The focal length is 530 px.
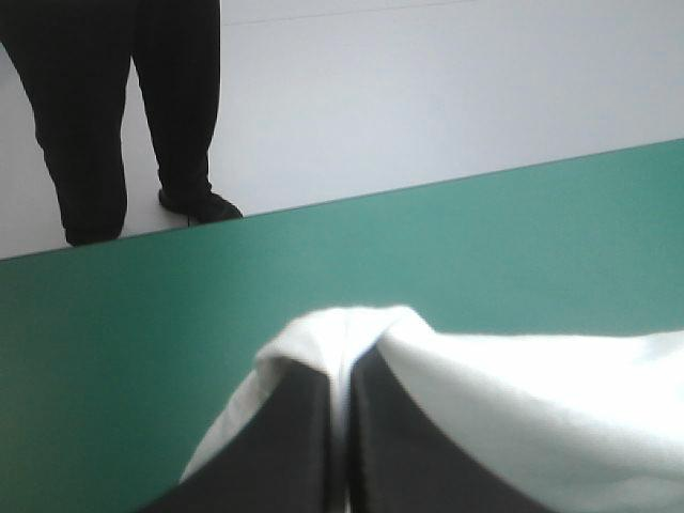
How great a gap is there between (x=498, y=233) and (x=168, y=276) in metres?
0.375

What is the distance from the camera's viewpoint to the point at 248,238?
58.9 centimetres

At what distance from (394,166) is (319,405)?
125.4 centimetres

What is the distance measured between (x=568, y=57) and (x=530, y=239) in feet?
4.031

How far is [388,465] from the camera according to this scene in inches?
2.68

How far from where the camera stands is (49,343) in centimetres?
50.7

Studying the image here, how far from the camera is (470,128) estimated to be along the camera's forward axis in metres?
1.403

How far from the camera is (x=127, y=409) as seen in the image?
471 mm

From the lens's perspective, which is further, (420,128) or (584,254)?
(420,128)

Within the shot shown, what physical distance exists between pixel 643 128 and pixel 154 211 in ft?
4.285

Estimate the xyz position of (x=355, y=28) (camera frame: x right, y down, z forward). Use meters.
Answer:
(0.055, -0.624, 1.638)

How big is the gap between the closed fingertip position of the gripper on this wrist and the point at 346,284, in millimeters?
445

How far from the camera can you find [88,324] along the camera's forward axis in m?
0.519

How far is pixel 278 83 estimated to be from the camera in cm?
146.3

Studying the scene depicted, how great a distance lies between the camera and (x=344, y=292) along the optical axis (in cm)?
55.8

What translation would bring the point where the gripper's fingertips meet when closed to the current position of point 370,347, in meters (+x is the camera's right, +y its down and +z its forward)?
(0.005, -0.008, -0.014)

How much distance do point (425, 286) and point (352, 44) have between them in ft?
3.916

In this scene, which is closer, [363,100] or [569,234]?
[569,234]

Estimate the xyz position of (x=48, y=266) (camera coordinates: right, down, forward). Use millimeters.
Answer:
(-300, 38, 554)

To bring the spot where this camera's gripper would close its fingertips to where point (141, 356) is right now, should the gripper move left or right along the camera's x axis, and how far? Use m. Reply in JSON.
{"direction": "left", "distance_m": 0.186}

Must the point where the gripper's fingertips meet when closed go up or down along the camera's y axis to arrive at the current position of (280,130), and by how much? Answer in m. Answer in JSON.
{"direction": "up", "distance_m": 0.288}

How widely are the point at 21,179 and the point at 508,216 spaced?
1.156 meters

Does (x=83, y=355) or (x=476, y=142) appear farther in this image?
(x=476, y=142)

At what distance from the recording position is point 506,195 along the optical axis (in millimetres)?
661

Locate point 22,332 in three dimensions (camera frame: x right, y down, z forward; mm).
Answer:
(-303, 99, 514)
